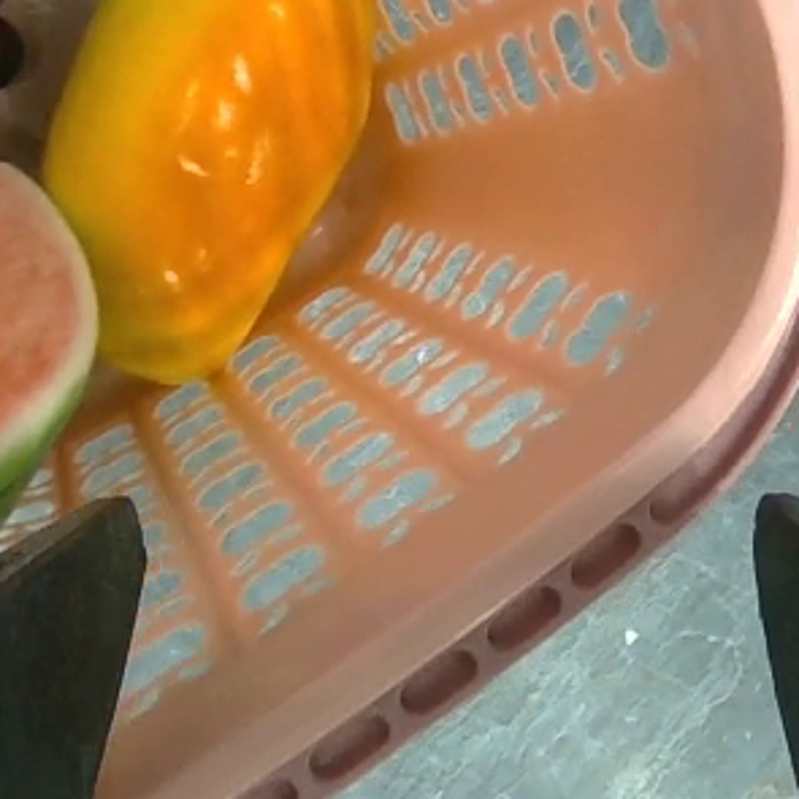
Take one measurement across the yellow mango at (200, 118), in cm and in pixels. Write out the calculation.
True span ≈ 6.2 cm
Edge pixels: (79, 51), (330, 191)
Span in pixels = sqrt((330 - 79)^2 + (191 - 51)^2) = 287 px
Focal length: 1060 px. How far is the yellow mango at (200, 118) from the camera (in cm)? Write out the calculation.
Depth = focal length * true span / span in pixels = 1060 * 6.2 / 287 = 22.9 cm
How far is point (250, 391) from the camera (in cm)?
24.9
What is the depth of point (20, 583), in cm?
10.8
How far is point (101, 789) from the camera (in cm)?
13.9
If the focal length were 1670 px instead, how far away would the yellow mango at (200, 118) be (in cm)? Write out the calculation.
Depth = focal length * true span / span in pixels = 1670 * 6.2 / 287 = 36.1 cm
